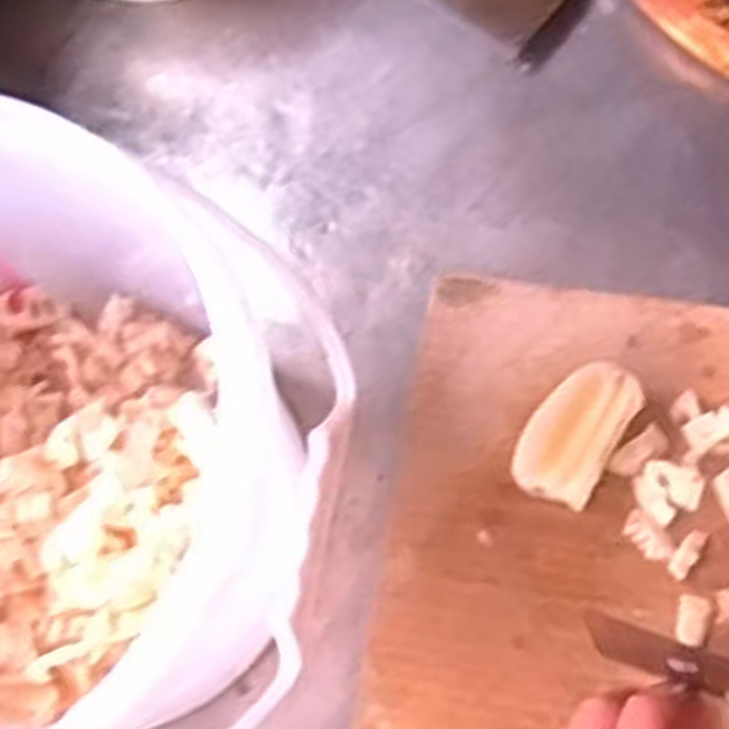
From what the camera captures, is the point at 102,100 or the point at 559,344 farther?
the point at 102,100

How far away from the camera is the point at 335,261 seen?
2.065 ft

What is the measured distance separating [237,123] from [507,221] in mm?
160

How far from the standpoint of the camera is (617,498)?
55.8 cm

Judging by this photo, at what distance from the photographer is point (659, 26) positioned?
2.042 ft

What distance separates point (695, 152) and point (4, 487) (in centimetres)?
37.8

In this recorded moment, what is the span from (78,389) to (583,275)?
0.255 metres

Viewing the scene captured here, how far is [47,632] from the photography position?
0.548 meters

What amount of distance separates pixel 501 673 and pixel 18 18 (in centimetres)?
46.1

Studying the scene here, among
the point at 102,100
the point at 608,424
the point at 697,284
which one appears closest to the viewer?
the point at 608,424

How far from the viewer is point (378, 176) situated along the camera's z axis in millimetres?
640

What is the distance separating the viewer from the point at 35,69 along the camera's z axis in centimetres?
69.9

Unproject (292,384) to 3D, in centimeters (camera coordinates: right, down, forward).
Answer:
(-3.5, 1.0, 60.2)

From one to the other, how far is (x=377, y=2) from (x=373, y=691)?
14.41 inches

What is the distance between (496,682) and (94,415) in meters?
0.223

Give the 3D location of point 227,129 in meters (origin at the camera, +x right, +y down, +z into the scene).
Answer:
(-0.074, -0.129, 0.661)

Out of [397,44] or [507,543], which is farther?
[397,44]

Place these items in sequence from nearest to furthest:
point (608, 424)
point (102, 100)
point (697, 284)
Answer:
point (608, 424)
point (697, 284)
point (102, 100)

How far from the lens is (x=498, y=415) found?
0.573 meters

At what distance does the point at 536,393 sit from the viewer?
575 millimetres

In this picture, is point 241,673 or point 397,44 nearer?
point 241,673

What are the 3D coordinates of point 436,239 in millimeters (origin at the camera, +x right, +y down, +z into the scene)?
(39, -66, 628)

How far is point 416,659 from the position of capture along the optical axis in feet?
1.808
